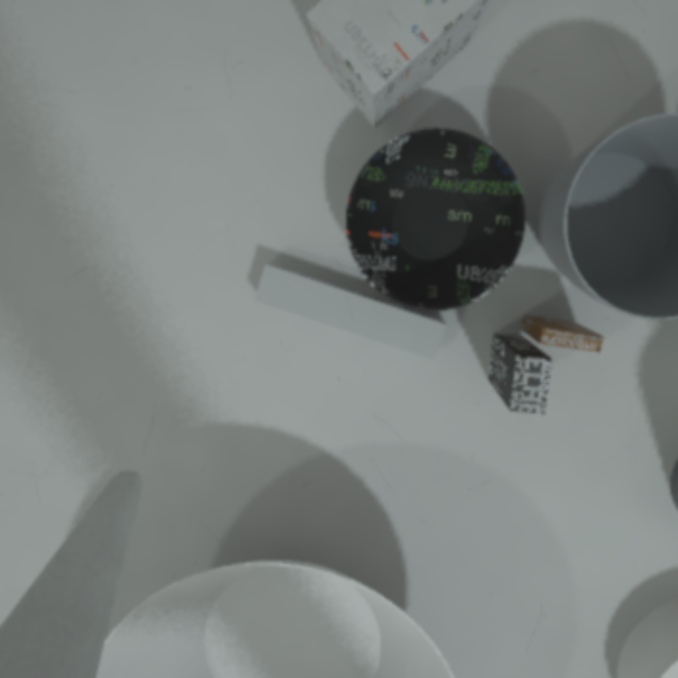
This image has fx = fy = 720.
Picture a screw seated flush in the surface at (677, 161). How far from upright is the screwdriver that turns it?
Around 84°
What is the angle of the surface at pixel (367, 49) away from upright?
Around 90°
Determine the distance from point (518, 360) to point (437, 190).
Around 116 millimeters
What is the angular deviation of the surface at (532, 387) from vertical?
Around 90°
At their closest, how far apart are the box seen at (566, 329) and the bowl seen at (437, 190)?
Around 30 millimeters
